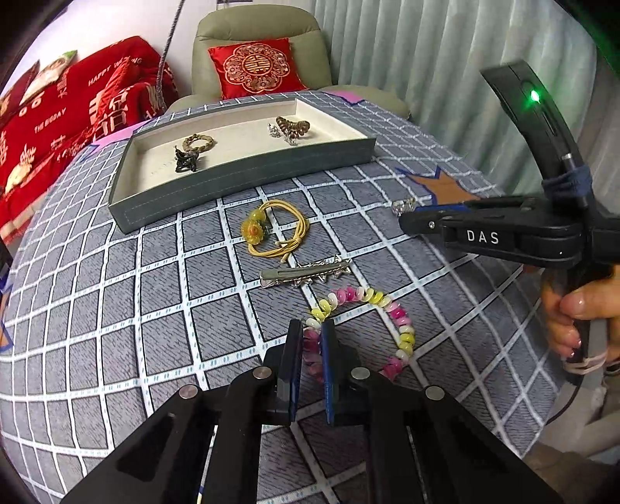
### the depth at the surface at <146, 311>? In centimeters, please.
13.2 cm

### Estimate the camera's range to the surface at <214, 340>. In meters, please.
0.128 m

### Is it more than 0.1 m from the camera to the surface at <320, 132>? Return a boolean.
true

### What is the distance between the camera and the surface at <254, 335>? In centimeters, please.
13.3 cm

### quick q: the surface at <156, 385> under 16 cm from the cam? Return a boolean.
true

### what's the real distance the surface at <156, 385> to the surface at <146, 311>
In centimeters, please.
5.2 cm

